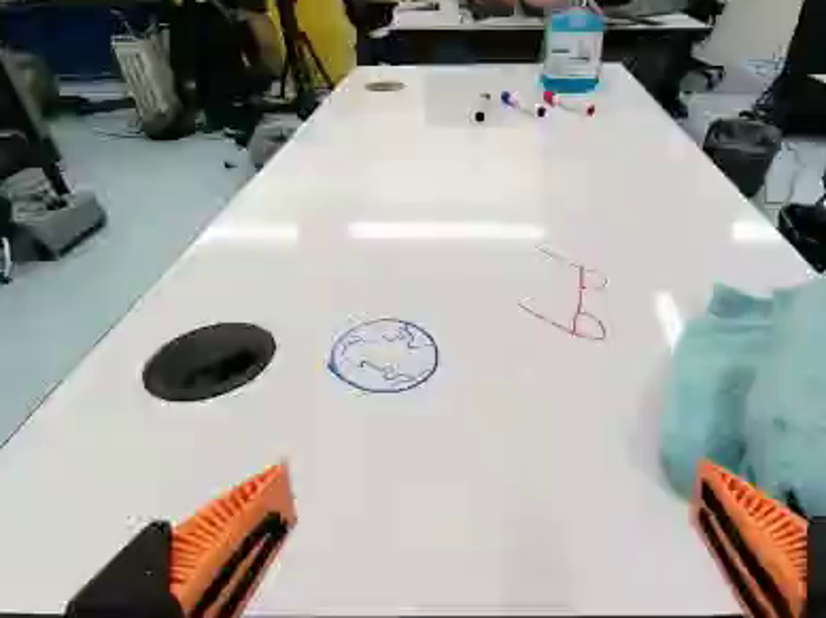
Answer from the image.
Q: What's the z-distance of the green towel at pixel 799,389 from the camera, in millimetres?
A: Somewhere near 268 mm.
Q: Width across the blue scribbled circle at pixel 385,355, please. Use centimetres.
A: I'd estimate 8.0 cm.
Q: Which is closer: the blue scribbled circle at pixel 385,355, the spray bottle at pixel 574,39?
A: Pretty sure it's the blue scribbled circle.
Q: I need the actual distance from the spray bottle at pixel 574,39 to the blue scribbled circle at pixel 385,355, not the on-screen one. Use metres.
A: Roughly 0.808 m.
